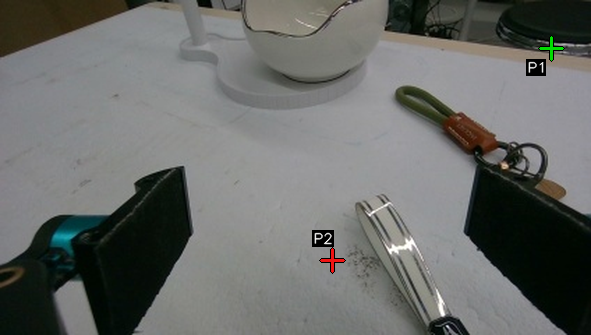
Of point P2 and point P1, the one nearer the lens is point P2.
